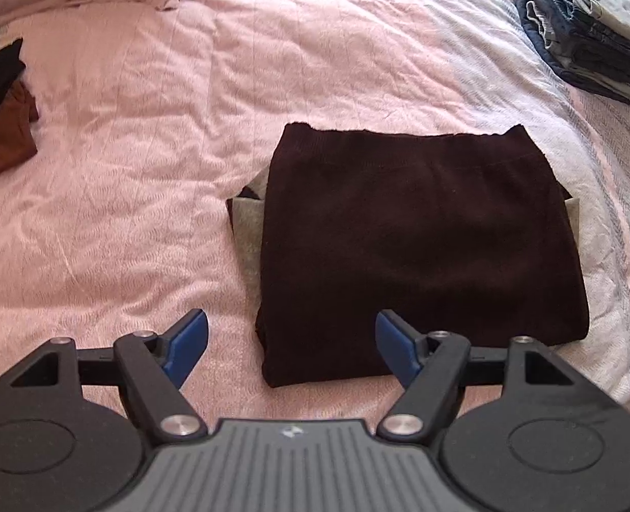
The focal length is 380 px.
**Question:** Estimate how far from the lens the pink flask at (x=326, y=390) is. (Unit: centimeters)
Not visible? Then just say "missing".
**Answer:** missing

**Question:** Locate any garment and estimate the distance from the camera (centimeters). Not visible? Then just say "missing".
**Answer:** (x=420, y=247), 37.6 cm

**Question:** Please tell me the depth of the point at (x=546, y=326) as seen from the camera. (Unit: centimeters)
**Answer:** 36.9

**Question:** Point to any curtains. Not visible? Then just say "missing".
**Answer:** missing

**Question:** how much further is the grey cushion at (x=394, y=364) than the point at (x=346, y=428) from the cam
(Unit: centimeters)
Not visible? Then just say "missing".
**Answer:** missing

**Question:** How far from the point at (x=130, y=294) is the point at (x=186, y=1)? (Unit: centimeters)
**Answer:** 51.2

